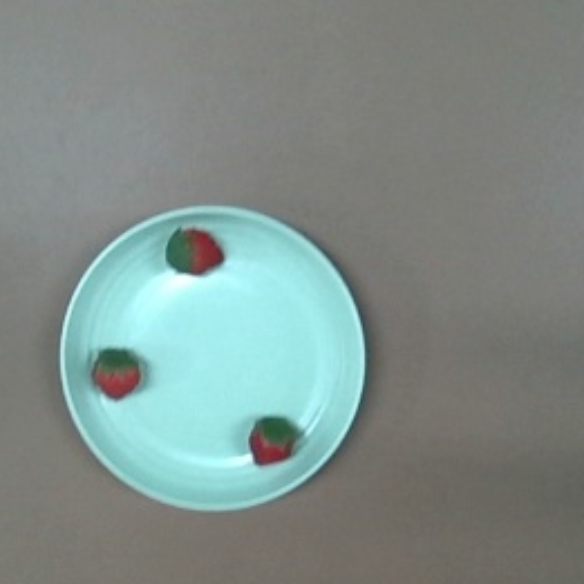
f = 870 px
Is the pale mint-green plate located at (253, 338) skinnier than 10 centimeters? Answer in JSON. Answer: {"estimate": false}
What displacement of the small red strawberry located at (274, 435), in camera-frame left/right, up/down and forward/back, would make it coincide with the pale mint-green plate located at (253, 338)? Report lengths in centimeters. Use signs: + is right and down and forward. Answer in JSON. Answer: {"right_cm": -1.3, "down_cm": -6.3, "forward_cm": 1.3}
